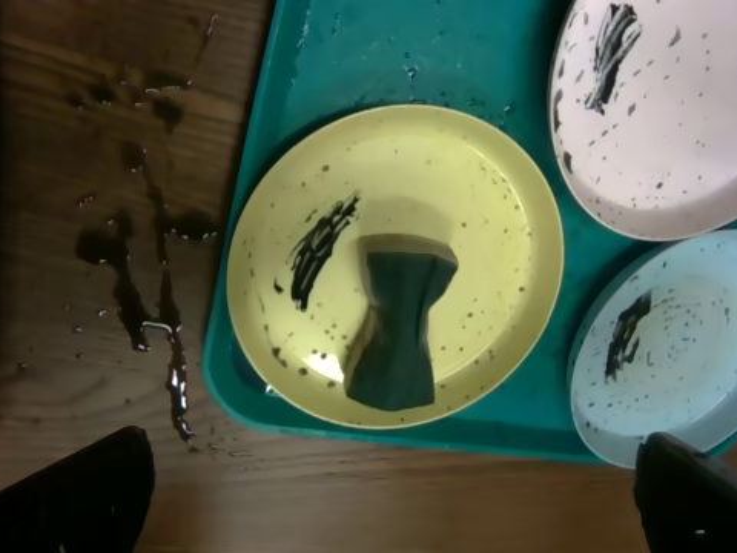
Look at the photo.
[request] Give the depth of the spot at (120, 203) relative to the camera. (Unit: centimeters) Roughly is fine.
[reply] 25 cm.
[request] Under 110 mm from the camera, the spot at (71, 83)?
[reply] Nope.
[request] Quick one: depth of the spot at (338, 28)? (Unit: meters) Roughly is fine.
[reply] 0.24 m.
